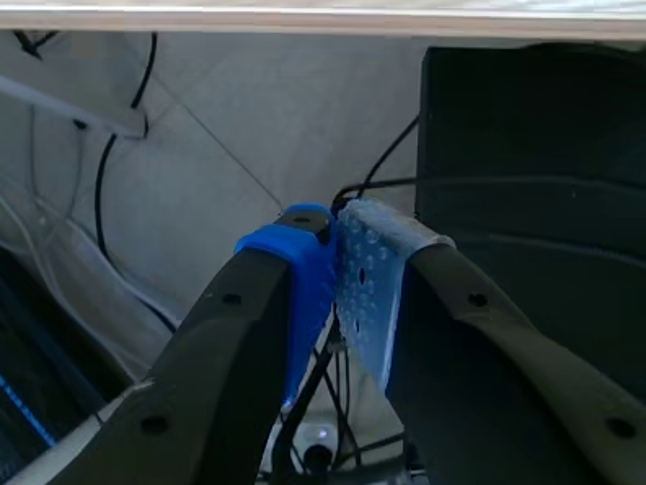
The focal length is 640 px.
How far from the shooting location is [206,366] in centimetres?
7.6

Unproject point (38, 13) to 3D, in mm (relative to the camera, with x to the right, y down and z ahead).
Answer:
(-71, -57, 153)

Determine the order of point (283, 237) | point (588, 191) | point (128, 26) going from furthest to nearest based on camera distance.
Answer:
point (588, 191) > point (128, 26) > point (283, 237)

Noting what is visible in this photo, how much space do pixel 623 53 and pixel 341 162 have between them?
55.1 cm

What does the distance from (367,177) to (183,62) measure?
317 mm

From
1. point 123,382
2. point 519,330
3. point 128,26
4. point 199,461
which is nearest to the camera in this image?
point 199,461

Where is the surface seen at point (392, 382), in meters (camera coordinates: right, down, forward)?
(0.011, 0.023, 0.109)

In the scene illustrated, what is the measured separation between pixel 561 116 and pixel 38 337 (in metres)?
0.726

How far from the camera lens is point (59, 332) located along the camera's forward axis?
0.869 m

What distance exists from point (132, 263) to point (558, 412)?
0.914 meters

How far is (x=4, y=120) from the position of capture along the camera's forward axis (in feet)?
3.045

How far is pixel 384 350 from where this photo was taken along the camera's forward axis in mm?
109

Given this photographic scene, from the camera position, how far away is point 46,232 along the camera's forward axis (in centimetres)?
93.3

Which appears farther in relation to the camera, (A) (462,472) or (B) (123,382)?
(B) (123,382)

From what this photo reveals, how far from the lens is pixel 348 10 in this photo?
0.149m

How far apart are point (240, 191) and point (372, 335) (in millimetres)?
819

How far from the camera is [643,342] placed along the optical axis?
38.4cm

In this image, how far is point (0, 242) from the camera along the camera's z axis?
0.901 metres

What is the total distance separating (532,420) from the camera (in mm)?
73

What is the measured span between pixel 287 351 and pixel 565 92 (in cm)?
33.1

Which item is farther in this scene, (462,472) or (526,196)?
(526,196)

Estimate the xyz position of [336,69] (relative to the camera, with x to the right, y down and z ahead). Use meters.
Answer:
(0.019, -0.247, 0.905)

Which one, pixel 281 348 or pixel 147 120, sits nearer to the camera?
pixel 281 348
